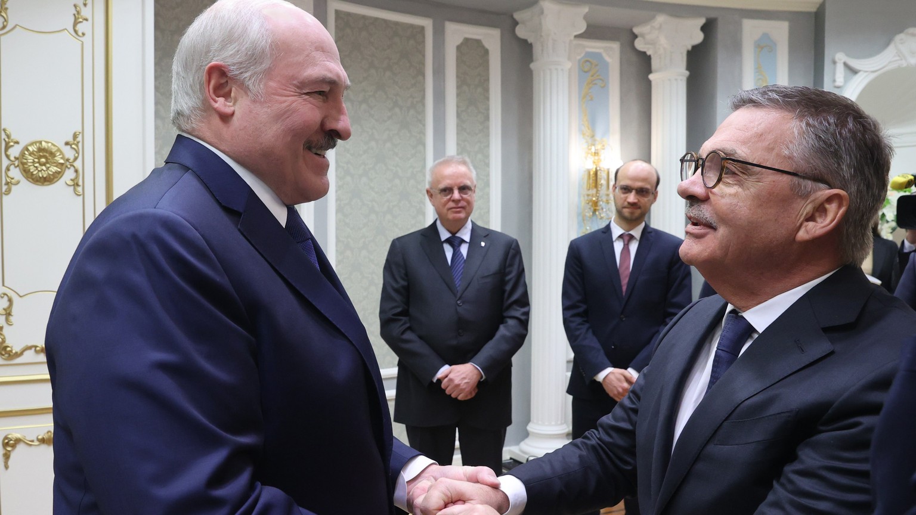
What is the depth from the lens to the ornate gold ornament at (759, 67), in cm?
624.6
